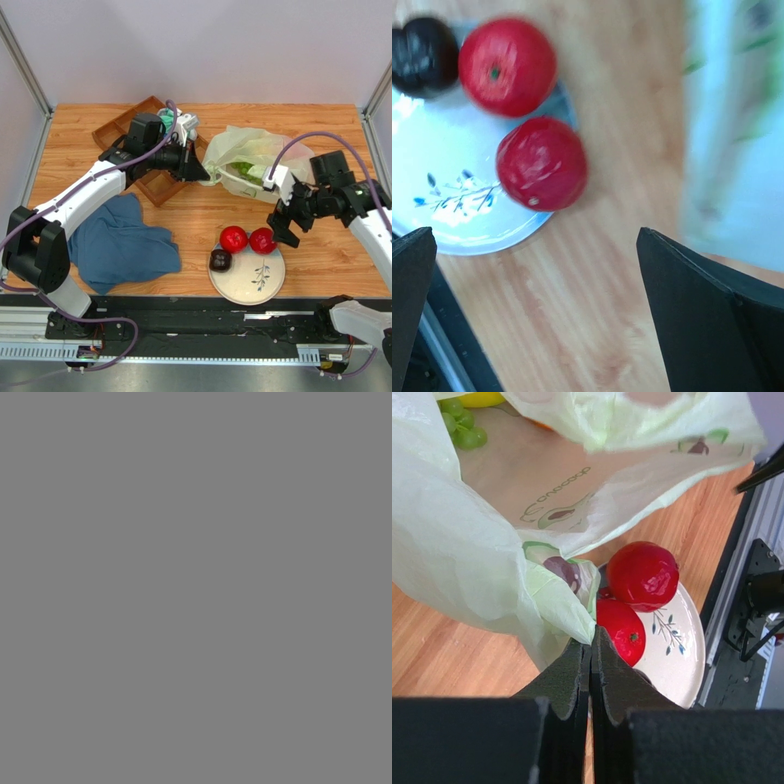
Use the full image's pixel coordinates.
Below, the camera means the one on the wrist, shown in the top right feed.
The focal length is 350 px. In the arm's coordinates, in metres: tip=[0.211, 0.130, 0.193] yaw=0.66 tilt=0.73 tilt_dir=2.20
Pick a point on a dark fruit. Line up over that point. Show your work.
Dark fruit: at (418, 55)
Where the gripper would land: (534, 194)
Gap right in the picture ≈ -0.084 m
Gap up in the picture ≈ 0.102 m
Picture right, in the arm's axes = (cos(yaw), sin(yaw)) = (cos(0.66), sin(0.66)) = (0.790, 0.613)
Picture up, in the arm's axes = (-sin(yaw), cos(yaw)) = (-0.613, 0.790)
Move = gap right * picture right + gap up * picture up = -0.084 * (0.790, 0.613) + 0.102 * (-0.613, 0.790) = (-0.129, 0.029) m
New position = tip + move = (0.211, 0.130) + (-0.129, 0.029) = (0.082, 0.159) m
Distance to move = sqrt((-0.129)^2 + 0.029^2) = 0.132 m
Lined up before the move (within 0.02 m)? 0.132 >= 0.02, so no
